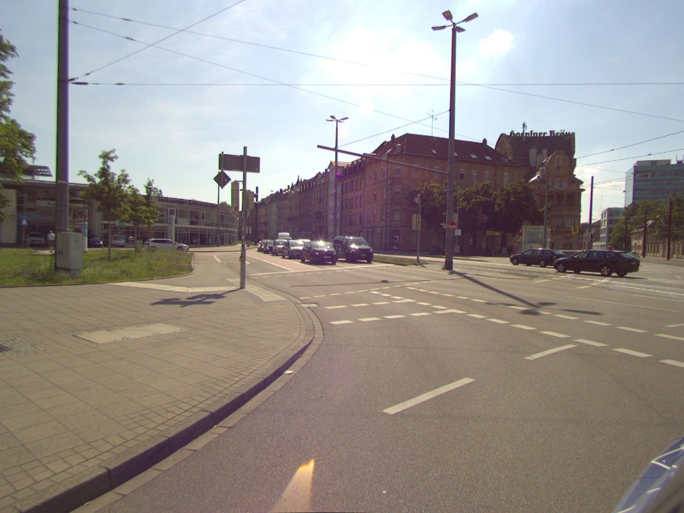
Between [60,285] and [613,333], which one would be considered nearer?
[613,333]

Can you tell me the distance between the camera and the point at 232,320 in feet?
26.3

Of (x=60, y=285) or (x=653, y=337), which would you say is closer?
(x=653, y=337)

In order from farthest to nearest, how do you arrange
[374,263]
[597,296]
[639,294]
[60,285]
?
[374,263], [639,294], [597,296], [60,285]

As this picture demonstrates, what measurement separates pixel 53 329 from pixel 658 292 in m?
17.6

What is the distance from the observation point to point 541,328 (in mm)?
7965

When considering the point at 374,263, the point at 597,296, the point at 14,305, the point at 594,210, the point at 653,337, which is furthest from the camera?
the point at 594,210

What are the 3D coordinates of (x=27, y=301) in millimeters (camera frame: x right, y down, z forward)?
(-6781, 923, 8869)

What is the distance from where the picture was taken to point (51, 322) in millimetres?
6992

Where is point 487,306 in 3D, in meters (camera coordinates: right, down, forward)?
(3.57, 1.19, 10.64)

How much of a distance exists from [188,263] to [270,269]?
479cm

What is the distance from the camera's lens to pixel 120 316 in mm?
7791

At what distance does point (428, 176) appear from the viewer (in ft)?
230

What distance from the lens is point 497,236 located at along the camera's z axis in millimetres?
75819

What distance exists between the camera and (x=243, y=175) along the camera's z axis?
1368 centimetres

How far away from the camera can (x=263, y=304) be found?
10312 millimetres

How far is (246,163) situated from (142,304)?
6074 millimetres

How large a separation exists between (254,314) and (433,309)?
4144 millimetres

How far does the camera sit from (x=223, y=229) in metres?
76.2

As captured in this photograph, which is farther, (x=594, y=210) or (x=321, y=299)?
(x=594, y=210)

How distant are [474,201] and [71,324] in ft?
200

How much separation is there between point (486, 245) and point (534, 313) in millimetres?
69030

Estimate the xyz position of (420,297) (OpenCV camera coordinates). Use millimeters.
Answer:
(2234, 1143, 12321)
